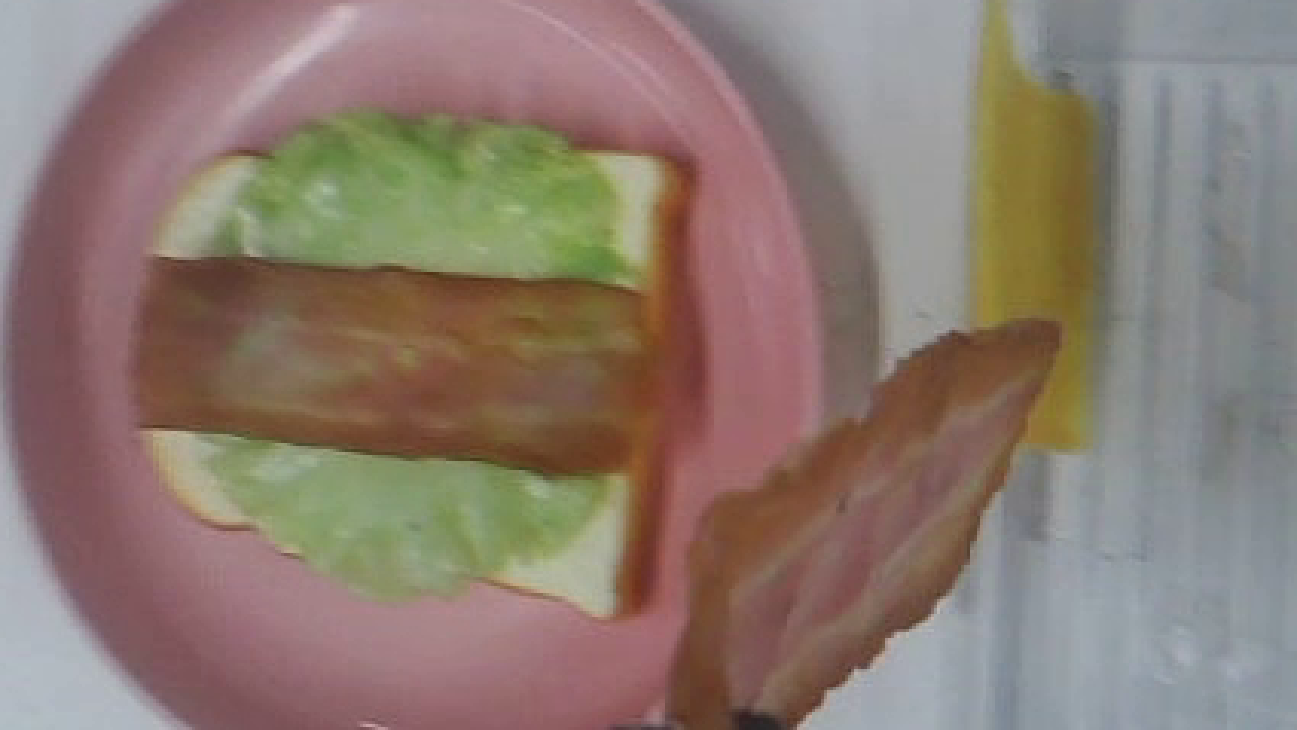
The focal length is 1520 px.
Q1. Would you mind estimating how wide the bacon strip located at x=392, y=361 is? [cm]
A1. For the bacon strip located at x=392, y=361, the width is 4.3 centimetres.

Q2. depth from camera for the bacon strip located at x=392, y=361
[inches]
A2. The bacon strip located at x=392, y=361 appears at a camera distance of 13.6 inches.

